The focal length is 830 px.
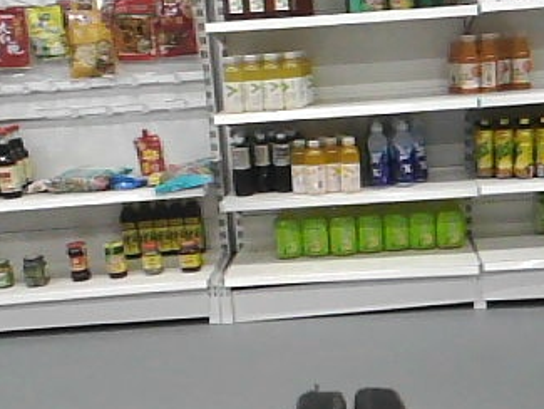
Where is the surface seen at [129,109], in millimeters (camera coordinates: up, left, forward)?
(344, 515, 3112)

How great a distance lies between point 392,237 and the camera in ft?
9.55

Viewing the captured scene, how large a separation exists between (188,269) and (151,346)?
341 mm

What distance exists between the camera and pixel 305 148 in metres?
2.81

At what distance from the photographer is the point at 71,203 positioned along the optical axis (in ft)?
9.35

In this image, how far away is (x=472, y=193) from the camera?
271.9cm

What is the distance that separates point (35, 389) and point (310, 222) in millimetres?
1051

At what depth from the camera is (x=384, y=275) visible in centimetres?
274.1

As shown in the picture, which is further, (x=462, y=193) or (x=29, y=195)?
(x=29, y=195)

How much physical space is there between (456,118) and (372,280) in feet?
2.29

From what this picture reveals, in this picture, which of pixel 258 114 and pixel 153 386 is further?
pixel 258 114

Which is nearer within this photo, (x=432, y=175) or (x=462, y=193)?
(x=462, y=193)

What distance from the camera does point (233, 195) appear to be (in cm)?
297.1

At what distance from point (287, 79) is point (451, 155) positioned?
706 mm

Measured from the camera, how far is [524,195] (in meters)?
3.00

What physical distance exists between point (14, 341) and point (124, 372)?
55.2 centimetres

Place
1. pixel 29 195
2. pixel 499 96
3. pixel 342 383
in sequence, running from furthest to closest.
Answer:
pixel 29 195 → pixel 499 96 → pixel 342 383

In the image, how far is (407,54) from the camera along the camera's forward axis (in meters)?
2.95

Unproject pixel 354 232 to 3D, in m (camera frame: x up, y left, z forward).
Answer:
(-0.098, -0.291, 2.914)

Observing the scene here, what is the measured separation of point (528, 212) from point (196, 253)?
1.23 meters

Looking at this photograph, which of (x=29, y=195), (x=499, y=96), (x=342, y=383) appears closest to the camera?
(x=342, y=383)

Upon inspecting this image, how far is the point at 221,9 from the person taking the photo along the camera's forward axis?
2991 millimetres

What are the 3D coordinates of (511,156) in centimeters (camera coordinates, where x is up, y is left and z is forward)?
(16.3, -81.2, 276.1)
